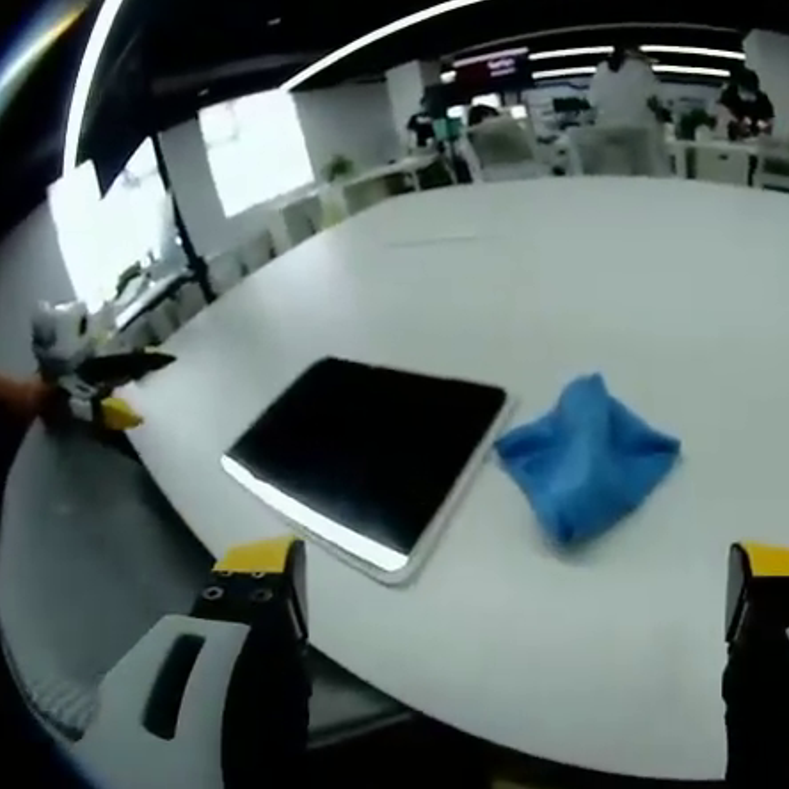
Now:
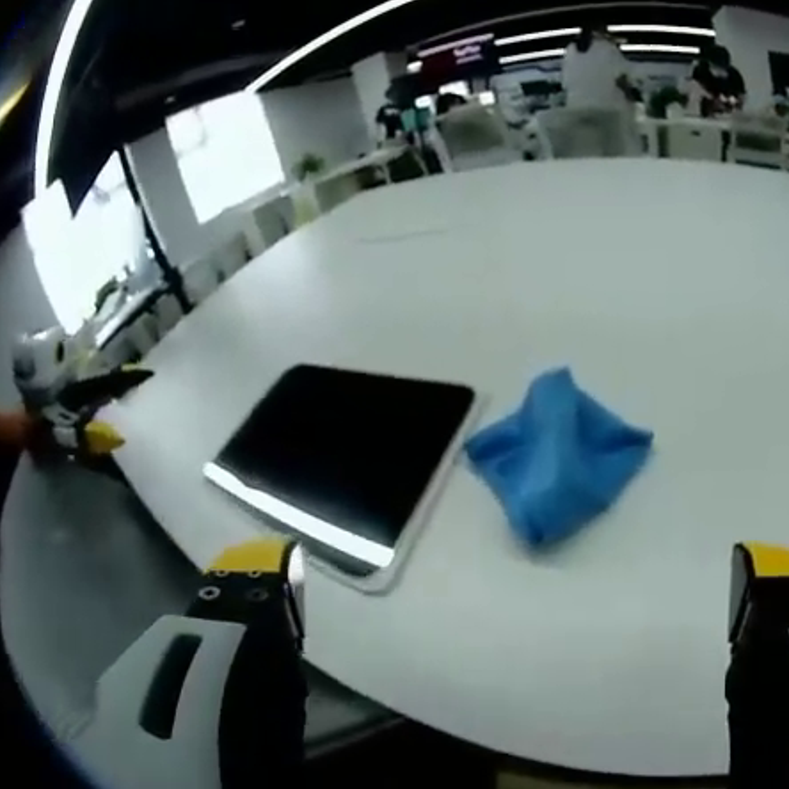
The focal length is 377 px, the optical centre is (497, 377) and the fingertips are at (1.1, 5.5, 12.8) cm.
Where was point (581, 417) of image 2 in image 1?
[613, 422]
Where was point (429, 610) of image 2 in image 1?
[451, 605]
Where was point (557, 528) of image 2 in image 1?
[586, 527]
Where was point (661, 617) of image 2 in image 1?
[683, 620]
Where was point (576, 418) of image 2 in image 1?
[608, 422]
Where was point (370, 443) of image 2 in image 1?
[397, 438]
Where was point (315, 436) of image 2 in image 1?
[339, 430]
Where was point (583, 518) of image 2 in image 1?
[611, 519]
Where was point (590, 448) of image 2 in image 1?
[621, 451]
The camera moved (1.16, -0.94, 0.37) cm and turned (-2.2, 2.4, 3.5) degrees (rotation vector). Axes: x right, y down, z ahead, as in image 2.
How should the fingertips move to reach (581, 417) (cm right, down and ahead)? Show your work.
In image 1: (613, 422)
Lens distortion: too large to triangulate
Estimated depth ≈ 21.9 cm
Right of the camera = (x - centre x) × depth / focal length = (581 - 497) × 21.9 / 377 = 4.9 cm
Down from the camera = (y - centre y) × depth / focal length = (417 - 377) × 21.9 / 377 = 2.3 cm
From the fingertips = (right, down, depth) - fingertips = (4.9, 2.3, 21.9) - (1.1, 5.5, 12.8) = (3.8, -3.2, 9.1) cm
Between the fingers? no
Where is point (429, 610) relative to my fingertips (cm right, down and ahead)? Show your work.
In image 1: (451, 605)
Lens distortion: too large to triangulate
Estimated depth ≈ 16.7 cm
Right of the camera ≈ -3.6 cm
Down from the camera ≈ 12.1 cm
From the fingertips = (right, down, depth) - fingertips = (-3.6, 12.1, 16.7) - (1.1, 5.5, 12.8) = (-4.7, 6.6, 3.9) cm
Between the fingers? no
